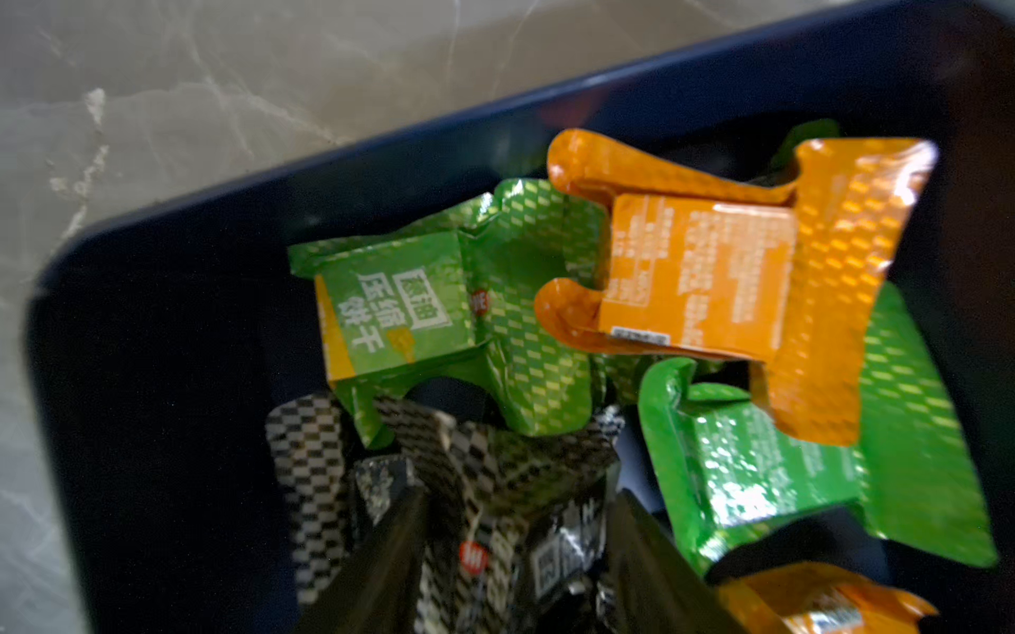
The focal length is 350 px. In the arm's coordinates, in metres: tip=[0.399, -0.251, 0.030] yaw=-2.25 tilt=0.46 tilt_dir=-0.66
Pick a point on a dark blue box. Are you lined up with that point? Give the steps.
Dark blue box: pixel (164, 328)
Where the gripper would land: (510, 507)
Offset right in the picture ≈ -0.085 m
Offset up in the picture ≈ 0.046 m
Picture right, in the arm's axes = (cos(yaw), sin(yaw)) = (cos(-2.25), sin(-2.25)) = (-0.628, -0.778)
Picture up, in the arm's axes = (-sin(yaw), cos(yaw)) = (0.778, -0.628)
Move = offset right × picture right + offset up × picture up = -0.085 × (-0.628, -0.778) + 0.046 × (0.778, -0.628) = (0.089, 0.037) m
Goal = tip + move = (0.399, -0.251) + (0.089, 0.037) = (0.488, -0.214) m
Length of the move = √(0.089² + 0.037²) = 0.096 m
Lined up (within 0.02 m)? 0.096 ≥ 0.02, so no
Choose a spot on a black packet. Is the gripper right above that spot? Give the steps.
Black packet: pixel (494, 471)
Where the gripper would land: (510, 507)
Offset right in the picture ≈ -0.003 m
Offset up in the picture ≈ 0.015 m
Picture right, in the arm's axes = (cos(yaw), sin(yaw)) = (cos(-2.25), sin(-2.25)) = (-0.628, -0.778)
Picture up, in the arm's axes = (-sin(yaw), cos(yaw)) = (0.778, -0.628)
Move = offset right × picture right + offset up × picture up = -0.003 × (-0.628, -0.778) + 0.015 × (0.778, -0.628) = (0.014, -0.007) m
Goal = tip + move = (0.399, -0.251) + (0.014, -0.007) = (0.413, -0.258) m
Length of the move = √(0.014² + (-0.007)²) = 0.016 m
Lined up (within 0.02 m)? 0.016 < 0.02, so yes
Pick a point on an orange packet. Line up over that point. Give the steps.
Orange packet: pixel (714, 263)
Where the gripper would land: (510, 507)
Offset right in the picture ≈ 0.047 m
Offset up in the picture ≈ 0.060 m
Picture right, in the arm's axes = (cos(yaw), sin(yaw)) = (cos(-2.25), sin(-2.25)) = (-0.628, -0.778)
Picture up, in the arm's axes = (-sin(yaw), cos(yaw)) = (0.778, -0.628)
Move = offset right × picture right + offset up × picture up = 0.047 × (-0.628, -0.778) + 0.060 × (0.778, -0.628) = (0.017, -0.074) m
Goal = tip + move = (0.399, -0.251) + (0.017, -0.074) = (0.416, -0.325) m
Length of the move = √(0.017² + (-0.074)²) = 0.076 m
Already lined up (within 0.02 m)? 0.076 ≥ 0.02, so no
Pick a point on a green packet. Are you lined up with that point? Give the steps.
Green packet: pixel (396, 308)
Where the gripper would land: (510, 507)
Offset right in the picture ≈ -0.030 m
Offset up in the picture ≈ 0.050 m
Picture right, in the arm's axes = (cos(yaw), sin(yaw)) = (cos(-2.25), sin(-2.25)) = (-0.628, -0.778)
Picture up, in the arm's axes = (-sin(yaw), cos(yaw)) = (0.778, -0.628)
Move = offset right × picture right + offset up × picture up = -0.030 × (-0.628, -0.778) + 0.050 × (0.778, -0.628) = (0.058, -0.008) m
Goal = tip + move = (0.399, -0.251) + (0.058, -0.008) = (0.457, -0.259) m
Length of the move = √(0.058² + (-0.008)²) = 0.059 m
Lined up (within 0.02 m)? 0.059 ≥ 0.02, so no
